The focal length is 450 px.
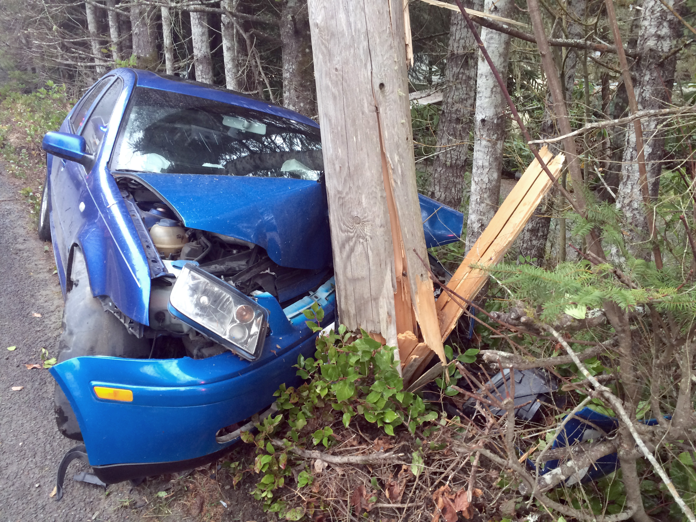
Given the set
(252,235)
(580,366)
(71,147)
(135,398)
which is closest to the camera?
(580,366)

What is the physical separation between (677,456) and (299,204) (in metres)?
2.12

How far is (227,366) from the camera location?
6.95 ft

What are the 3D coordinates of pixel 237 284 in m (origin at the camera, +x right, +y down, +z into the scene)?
(-0.60, 0.13, 2.42)

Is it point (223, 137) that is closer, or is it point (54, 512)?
point (54, 512)

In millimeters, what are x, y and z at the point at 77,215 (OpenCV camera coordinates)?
(-1725, -290, 2859)

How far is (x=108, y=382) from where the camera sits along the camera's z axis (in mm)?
1981

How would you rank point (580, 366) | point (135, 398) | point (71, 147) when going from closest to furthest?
1. point (580, 366)
2. point (135, 398)
3. point (71, 147)

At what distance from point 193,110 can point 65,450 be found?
2401 millimetres

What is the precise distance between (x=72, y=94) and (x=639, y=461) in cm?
1519

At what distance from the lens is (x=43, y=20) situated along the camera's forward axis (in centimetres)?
1224

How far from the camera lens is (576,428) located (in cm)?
200

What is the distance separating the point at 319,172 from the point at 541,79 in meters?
2.45

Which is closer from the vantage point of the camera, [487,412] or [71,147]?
[487,412]

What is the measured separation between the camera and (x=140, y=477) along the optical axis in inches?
83.7

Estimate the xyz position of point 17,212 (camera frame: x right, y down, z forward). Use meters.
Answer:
(-4.60, -0.68, 6.25)

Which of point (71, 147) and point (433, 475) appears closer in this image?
point (433, 475)

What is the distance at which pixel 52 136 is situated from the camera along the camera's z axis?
2.99 m

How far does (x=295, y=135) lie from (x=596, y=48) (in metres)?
2.15

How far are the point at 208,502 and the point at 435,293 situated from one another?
1746 mm

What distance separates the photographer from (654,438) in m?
1.58

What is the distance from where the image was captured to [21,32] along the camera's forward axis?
40.4 feet

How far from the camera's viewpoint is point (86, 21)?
15273mm
